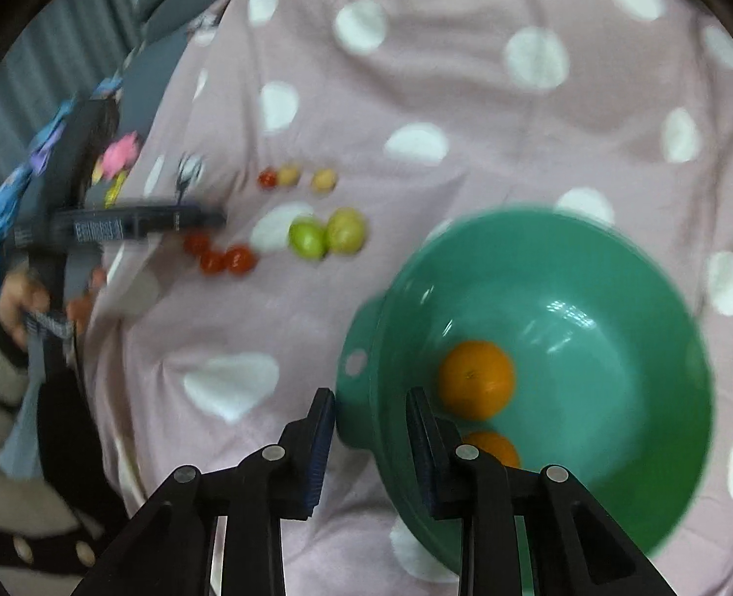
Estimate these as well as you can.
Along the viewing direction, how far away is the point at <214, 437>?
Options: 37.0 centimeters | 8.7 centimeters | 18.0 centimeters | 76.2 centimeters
18.0 centimeters
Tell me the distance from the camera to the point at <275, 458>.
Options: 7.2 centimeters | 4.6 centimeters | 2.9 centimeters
7.2 centimeters
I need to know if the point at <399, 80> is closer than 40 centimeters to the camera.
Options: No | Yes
Yes
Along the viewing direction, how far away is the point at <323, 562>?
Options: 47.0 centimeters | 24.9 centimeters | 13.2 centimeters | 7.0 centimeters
13.2 centimeters
